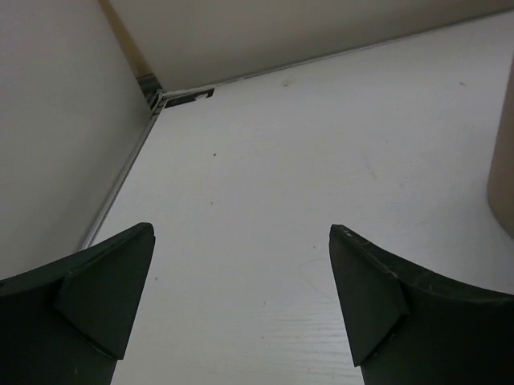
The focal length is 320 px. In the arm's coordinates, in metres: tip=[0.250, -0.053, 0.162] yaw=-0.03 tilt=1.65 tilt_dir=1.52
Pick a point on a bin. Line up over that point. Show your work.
Bin: at (503, 152)
Spot straight below the gripper: (299, 344)
Error right in the image ~ 0.178 m
Error up in the image ~ 0.095 m
Image right, in the arm's axes = (cos(yaw), sin(yaw)) = (cos(-0.03), sin(-0.03)) = (1.000, -0.030)
Image up, in the arm's axes = (-sin(yaw), cos(yaw)) = (0.030, 1.000)
Move = error right * image right + error up * image up = 0.178 * (1.000, -0.030) + 0.095 * (0.030, 1.000) = (0.181, 0.090) m
Target = tip + move = (0.250, -0.053) + (0.181, 0.090) = (0.431, 0.037) m
Length of the move = sqrt(0.181**2 + 0.090**2) = 0.202 m
Already lined up (within 0.02 m)? 0.202 >= 0.02, so no
